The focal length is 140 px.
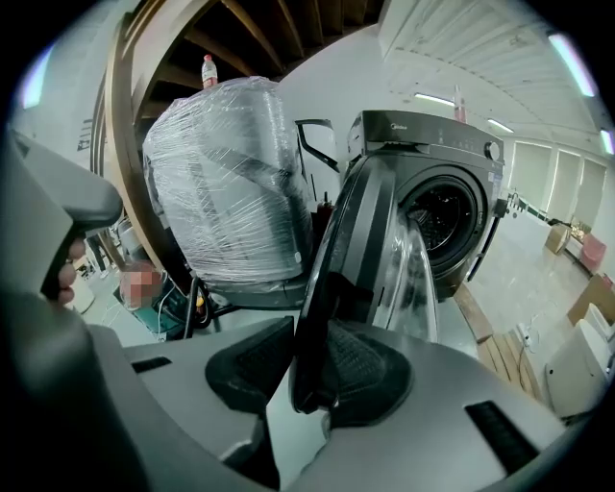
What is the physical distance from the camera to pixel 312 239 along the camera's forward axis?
0.810 meters

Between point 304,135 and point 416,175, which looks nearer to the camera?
point 416,175

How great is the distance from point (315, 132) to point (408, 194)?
1.023m

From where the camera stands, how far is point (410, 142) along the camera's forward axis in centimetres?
31.5

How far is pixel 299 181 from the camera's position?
609 mm

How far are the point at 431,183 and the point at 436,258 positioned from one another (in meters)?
0.362

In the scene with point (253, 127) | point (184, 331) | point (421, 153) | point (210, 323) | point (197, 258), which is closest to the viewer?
point (421, 153)

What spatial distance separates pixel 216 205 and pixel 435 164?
74.3 centimetres

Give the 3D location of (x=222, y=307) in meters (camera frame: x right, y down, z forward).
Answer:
(-0.562, 0.382, 0.802)

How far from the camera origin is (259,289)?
68.0 centimetres

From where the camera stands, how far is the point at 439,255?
536 millimetres

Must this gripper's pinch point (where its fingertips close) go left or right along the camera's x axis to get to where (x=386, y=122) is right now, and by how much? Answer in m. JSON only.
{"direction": "right", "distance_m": 0.220}

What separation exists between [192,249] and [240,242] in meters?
0.288

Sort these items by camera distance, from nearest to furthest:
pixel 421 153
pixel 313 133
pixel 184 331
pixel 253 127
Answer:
pixel 421 153 → pixel 253 127 → pixel 184 331 → pixel 313 133

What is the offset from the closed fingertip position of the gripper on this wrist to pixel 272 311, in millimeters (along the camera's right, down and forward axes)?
(-215, 316, 677)

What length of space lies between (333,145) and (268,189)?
98.1 cm

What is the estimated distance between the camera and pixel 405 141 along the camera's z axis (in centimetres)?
31.8

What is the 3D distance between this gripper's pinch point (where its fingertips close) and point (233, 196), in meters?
0.497

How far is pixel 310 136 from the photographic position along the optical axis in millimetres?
1020

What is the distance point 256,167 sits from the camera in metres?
0.436

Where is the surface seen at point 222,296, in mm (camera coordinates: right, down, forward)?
(-521, 286, 755)

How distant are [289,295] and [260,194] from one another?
1.601ft

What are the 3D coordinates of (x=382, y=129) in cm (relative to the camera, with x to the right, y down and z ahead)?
(20.4, -33.7, 32.0)

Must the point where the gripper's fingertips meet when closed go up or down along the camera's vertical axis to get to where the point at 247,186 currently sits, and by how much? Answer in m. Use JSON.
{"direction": "up", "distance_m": 0.260}

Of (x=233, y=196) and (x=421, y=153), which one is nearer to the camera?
(x=421, y=153)

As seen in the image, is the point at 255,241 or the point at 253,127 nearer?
the point at 253,127

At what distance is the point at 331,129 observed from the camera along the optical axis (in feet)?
3.345
